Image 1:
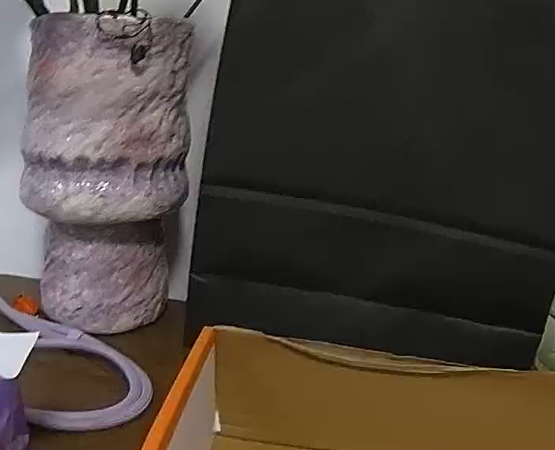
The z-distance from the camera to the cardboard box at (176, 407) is 24 centimetres.
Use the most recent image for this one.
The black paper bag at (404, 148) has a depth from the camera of 38 centimetres.
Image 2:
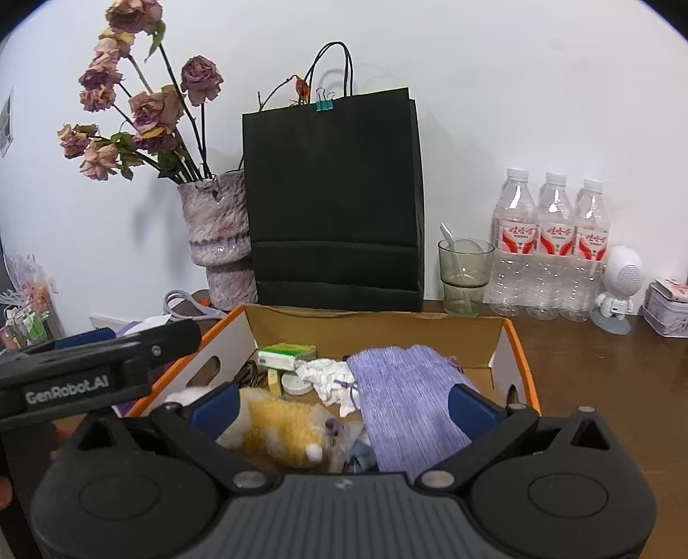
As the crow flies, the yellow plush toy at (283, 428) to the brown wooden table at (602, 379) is 39 centimetres.
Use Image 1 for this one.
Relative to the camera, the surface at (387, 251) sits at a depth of 40 centimetres.
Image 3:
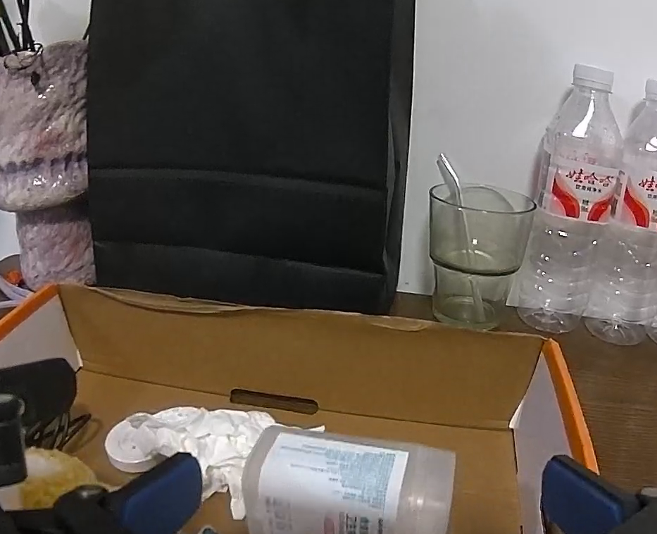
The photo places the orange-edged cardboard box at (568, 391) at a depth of 23 centimetres.
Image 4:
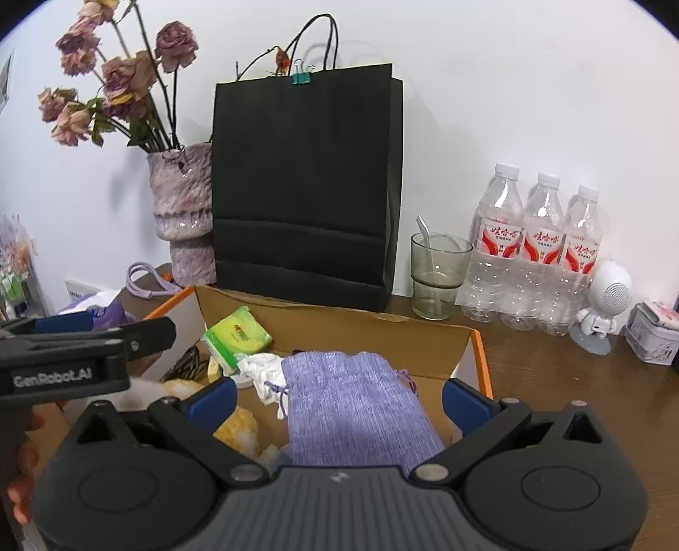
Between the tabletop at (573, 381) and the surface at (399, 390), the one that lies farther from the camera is the tabletop at (573, 381).
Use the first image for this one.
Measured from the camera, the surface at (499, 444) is 32 centimetres away.
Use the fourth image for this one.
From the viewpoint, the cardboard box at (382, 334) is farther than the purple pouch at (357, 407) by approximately 12 centimetres.
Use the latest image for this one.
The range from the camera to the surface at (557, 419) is 7 centimetres.
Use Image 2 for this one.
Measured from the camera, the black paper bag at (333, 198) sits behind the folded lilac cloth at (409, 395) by 17 centimetres.
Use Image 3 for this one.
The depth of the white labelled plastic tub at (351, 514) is 18 centimetres.
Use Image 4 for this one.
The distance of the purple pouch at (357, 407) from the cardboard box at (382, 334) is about 13 centimetres.
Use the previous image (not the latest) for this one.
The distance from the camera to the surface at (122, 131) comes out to 39 centimetres.
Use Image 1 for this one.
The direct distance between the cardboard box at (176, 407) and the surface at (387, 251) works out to 21 centimetres.
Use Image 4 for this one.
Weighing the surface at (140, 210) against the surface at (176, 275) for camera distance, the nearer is the surface at (176, 275).
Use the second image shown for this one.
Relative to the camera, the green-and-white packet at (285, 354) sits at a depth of 35 centimetres.
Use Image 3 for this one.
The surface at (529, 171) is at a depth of 43 centimetres.
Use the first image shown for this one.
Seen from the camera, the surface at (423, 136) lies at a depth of 38 centimetres.
